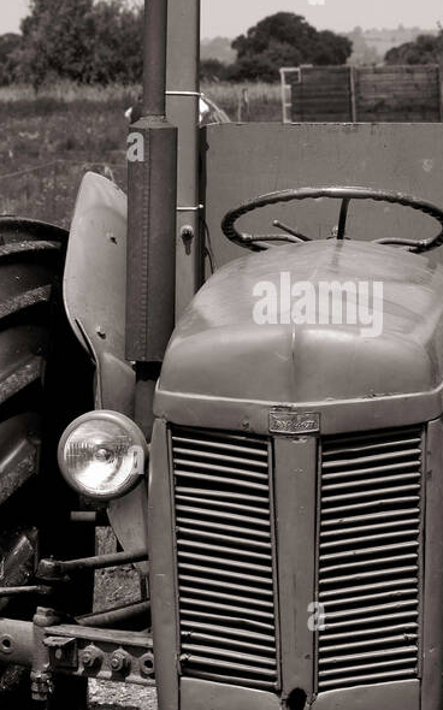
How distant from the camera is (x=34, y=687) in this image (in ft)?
14.2

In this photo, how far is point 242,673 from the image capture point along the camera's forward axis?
3.99 metres

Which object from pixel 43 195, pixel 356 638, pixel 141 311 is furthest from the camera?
pixel 43 195

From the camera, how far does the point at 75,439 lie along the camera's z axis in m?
4.33

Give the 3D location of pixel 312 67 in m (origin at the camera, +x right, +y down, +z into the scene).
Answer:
(0.92, -2.89, 20.10)

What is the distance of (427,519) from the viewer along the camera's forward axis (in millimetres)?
4011

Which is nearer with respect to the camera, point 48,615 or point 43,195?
point 48,615

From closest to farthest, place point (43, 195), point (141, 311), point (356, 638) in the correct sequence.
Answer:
point (356, 638) → point (141, 311) → point (43, 195)

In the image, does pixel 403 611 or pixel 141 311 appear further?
pixel 141 311

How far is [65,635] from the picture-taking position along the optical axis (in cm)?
428

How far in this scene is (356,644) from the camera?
156 inches

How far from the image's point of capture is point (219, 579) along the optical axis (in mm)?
4023

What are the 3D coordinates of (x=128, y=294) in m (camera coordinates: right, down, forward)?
(-0.23, -0.15, 4.87)

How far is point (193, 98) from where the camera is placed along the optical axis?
5360 mm

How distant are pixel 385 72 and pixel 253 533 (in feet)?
62.9

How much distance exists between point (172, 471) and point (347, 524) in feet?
1.22

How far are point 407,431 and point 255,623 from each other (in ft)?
1.61

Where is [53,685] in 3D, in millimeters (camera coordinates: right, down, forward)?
(-372, 734, 4451)

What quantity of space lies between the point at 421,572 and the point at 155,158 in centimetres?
137

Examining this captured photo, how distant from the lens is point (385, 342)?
3.98 metres

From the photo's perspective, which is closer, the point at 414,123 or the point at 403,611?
the point at 403,611

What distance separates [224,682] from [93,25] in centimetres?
7461

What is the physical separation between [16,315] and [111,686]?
183 cm
